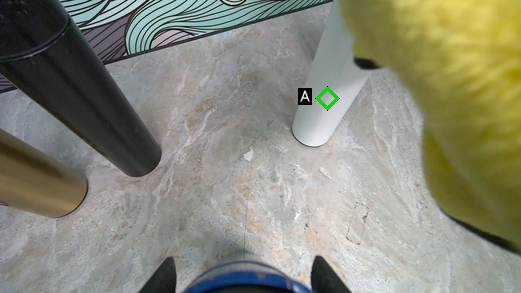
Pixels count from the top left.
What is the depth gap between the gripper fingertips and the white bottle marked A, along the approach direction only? 0.179 m
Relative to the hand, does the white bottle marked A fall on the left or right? right
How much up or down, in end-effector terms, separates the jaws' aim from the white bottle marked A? 0.038 m up
